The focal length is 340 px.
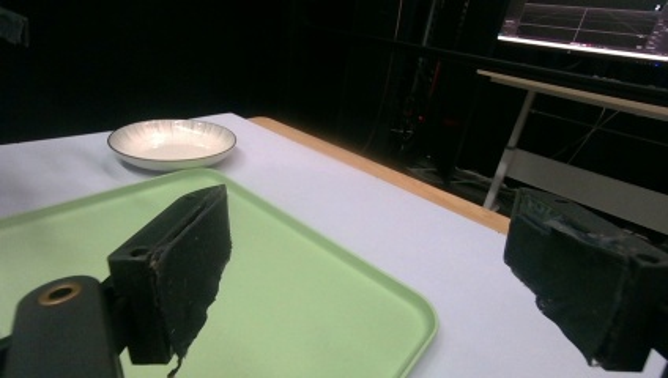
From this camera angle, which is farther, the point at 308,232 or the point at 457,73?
the point at 457,73

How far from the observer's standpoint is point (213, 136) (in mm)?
605

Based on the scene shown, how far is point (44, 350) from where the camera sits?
0.051 metres

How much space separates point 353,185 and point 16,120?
0.906 meters

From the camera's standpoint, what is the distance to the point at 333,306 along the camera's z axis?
0.309m

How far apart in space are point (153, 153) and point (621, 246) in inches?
23.33

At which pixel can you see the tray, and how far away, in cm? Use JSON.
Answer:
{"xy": [260, 276], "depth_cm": 33.0}

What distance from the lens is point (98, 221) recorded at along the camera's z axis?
0.369m

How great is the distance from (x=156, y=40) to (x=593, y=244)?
1.250m

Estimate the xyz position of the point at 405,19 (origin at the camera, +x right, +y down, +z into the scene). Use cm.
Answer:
(32.6, -76.3, 153.9)

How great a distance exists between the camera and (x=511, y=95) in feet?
5.887

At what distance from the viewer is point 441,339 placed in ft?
0.968

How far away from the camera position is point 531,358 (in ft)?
0.949

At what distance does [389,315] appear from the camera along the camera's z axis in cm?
30.7

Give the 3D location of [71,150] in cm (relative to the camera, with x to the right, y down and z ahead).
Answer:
(-39.6, -5.8, 51.3)

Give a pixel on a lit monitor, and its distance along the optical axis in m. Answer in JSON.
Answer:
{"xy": [588, 25], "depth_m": 1.334}

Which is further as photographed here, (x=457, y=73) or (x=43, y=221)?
(x=457, y=73)

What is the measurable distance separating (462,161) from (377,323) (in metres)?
1.917

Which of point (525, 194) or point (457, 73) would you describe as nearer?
point (525, 194)
